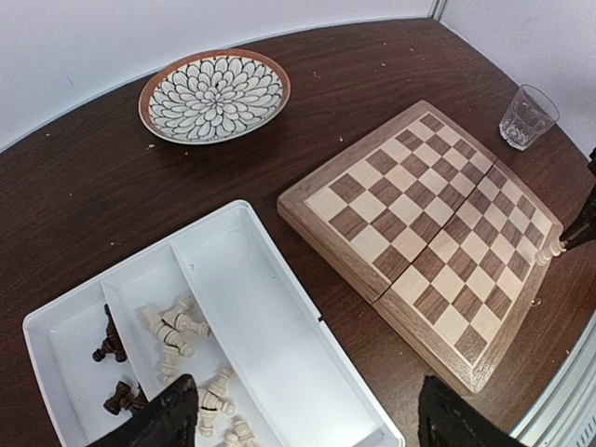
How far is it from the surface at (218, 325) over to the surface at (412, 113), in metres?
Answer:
It's about 0.368 metres.
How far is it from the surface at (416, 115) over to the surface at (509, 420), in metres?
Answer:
It's about 0.408 metres.
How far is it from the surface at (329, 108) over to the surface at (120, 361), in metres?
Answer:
It's about 0.406 metres.
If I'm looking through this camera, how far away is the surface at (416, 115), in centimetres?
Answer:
The depth is 40.5 centimetres.
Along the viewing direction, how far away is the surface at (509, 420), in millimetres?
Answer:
252 millimetres or so.
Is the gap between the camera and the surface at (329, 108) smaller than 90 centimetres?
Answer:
Yes.
